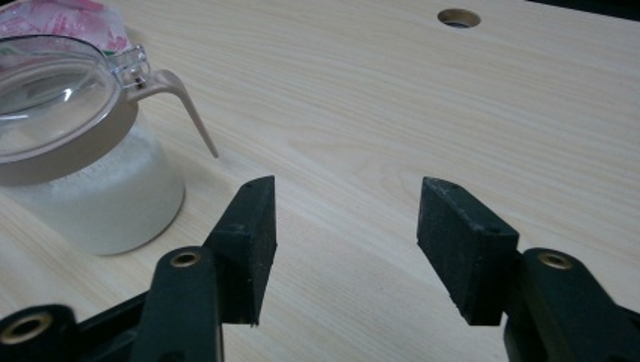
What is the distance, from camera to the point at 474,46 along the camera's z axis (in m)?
0.349

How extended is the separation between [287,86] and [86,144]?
195mm

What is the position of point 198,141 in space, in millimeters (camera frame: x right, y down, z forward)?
(-100, -33, 272)

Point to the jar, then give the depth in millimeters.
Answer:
[80, 151], 149 millimeters

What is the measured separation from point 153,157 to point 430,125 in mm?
210

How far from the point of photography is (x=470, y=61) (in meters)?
0.331

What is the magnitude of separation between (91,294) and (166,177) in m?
0.082

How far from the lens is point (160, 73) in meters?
0.178

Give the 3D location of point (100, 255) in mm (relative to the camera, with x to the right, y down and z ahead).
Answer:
(-141, 48, 210)

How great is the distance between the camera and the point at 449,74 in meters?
0.318

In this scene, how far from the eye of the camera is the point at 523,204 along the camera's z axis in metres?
0.224

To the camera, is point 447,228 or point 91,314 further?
point 91,314

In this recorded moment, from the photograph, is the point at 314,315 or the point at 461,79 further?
the point at 461,79

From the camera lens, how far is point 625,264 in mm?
196

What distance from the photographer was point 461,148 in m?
0.258

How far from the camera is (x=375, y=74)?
1.055 feet

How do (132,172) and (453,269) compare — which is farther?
(132,172)

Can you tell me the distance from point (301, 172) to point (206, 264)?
0.184 meters
